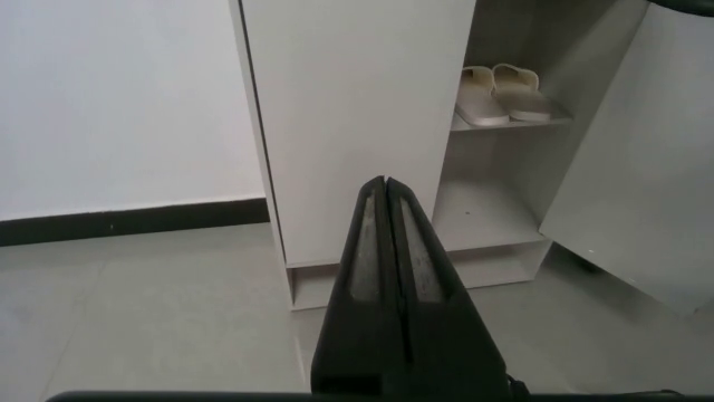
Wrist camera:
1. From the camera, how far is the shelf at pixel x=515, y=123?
approximately 0.598 m
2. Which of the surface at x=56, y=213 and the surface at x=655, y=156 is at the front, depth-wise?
the surface at x=655, y=156
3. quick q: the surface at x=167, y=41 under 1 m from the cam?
yes
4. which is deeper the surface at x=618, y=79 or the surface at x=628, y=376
the surface at x=628, y=376
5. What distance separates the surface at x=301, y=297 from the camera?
approximately 0.711 m
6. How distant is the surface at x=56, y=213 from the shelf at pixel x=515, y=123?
approximately 0.950 m
